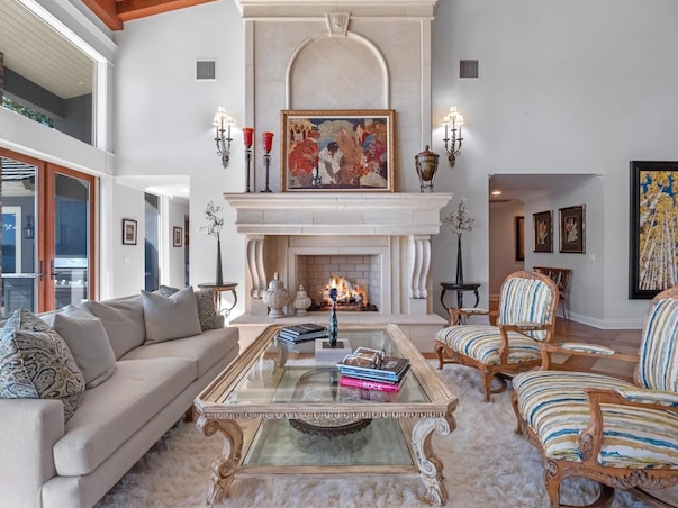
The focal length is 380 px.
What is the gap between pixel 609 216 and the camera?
16.6 ft

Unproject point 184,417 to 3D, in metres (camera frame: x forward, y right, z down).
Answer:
(2.60, -1.04, 1.10)

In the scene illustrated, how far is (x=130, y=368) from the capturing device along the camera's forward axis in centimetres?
224

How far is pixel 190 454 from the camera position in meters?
2.15

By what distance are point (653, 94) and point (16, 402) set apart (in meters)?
6.86

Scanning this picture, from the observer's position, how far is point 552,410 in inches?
66.6

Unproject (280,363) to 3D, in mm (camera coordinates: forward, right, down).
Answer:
(2234, -339, 636)

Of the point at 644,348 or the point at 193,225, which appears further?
the point at 193,225

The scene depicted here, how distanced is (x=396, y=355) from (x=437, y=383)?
57 cm

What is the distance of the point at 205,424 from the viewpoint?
1634 mm

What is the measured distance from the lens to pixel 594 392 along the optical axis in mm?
1473

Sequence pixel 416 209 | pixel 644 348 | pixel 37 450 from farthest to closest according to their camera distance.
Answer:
1. pixel 416 209
2. pixel 644 348
3. pixel 37 450

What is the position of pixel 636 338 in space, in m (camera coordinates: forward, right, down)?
(4.57, 3.54, 1.01)

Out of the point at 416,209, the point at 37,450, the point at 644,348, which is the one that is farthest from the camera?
the point at 416,209

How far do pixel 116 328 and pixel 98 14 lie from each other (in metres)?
4.23

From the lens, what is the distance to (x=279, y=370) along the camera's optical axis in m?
2.14

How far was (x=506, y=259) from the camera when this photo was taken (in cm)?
853

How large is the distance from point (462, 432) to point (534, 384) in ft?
2.12

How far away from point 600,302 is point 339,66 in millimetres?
4562

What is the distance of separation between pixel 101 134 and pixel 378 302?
410cm

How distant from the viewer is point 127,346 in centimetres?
266

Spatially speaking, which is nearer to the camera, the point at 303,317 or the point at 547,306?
the point at 547,306

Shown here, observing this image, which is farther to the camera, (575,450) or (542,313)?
(542,313)
